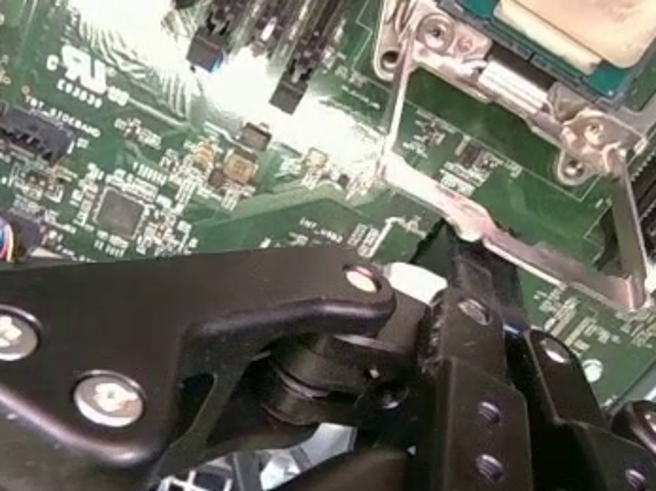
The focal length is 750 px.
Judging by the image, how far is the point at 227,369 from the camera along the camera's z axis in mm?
97

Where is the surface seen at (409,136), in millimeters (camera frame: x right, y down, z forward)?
(21, -28, 197)

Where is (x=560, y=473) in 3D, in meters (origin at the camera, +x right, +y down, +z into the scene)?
(0.031, 0.030, 0.096)

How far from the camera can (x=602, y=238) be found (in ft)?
0.675

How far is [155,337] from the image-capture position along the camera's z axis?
82 millimetres

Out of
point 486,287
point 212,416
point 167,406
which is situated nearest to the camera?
point 167,406

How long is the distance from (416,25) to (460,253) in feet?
0.202

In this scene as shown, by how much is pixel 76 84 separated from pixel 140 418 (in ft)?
0.480

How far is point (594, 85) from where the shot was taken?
0.179 metres

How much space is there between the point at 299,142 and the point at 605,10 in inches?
3.21

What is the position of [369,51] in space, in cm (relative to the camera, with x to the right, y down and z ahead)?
(1.1, -4.7, 18.7)

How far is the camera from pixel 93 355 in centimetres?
7.5

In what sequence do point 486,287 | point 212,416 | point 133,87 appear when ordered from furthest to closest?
1. point 133,87
2. point 486,287
3. point 212,416

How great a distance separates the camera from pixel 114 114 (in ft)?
0.661

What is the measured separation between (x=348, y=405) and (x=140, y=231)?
0.123 metres

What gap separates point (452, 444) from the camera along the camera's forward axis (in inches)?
3.17

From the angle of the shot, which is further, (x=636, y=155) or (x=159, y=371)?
(x=636, y=155)

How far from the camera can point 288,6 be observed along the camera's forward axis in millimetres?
180

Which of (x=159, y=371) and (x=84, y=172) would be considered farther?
(x=84, y=172)

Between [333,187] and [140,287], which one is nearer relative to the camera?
[140,287]

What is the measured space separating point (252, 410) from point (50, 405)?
0.047 m

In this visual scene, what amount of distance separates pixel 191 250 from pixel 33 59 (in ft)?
0.204

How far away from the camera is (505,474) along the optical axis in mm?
79
